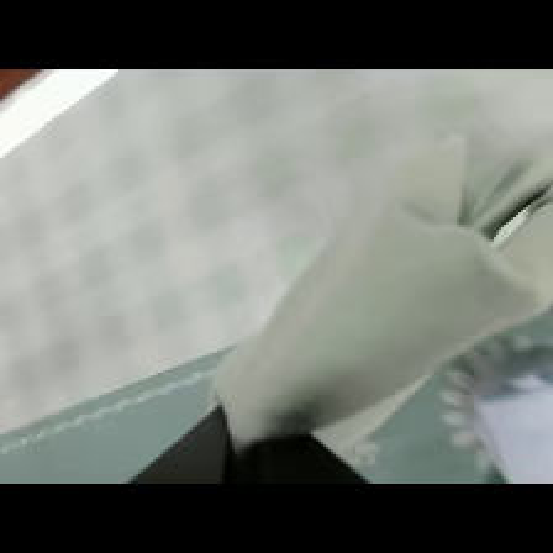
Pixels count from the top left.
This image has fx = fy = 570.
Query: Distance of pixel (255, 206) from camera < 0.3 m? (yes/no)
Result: No.
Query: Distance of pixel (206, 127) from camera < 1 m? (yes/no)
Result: Yes.
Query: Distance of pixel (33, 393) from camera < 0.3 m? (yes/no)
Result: No.
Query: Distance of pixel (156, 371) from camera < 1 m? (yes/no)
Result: Yes.
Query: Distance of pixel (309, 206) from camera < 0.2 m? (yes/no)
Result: No.
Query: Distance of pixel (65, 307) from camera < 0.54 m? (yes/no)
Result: No.
